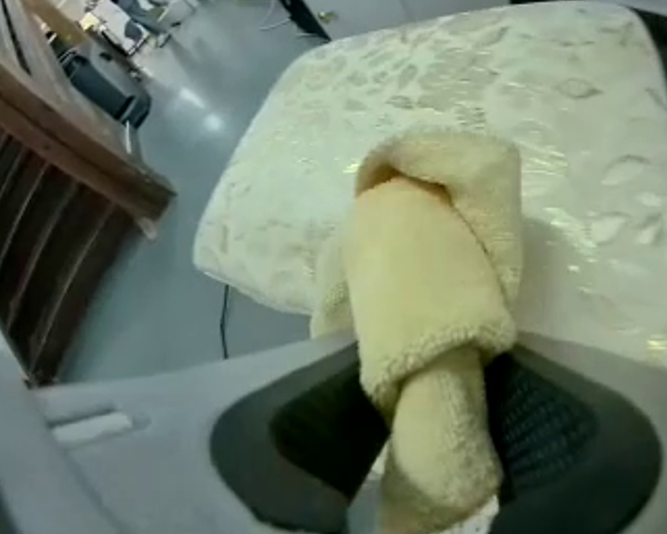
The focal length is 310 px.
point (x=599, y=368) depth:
6.3 cm
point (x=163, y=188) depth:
126.4 cm
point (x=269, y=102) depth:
28.2 cm
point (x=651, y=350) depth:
8.0 cm
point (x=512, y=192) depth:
8.8 cm
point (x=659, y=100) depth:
8.5 cm
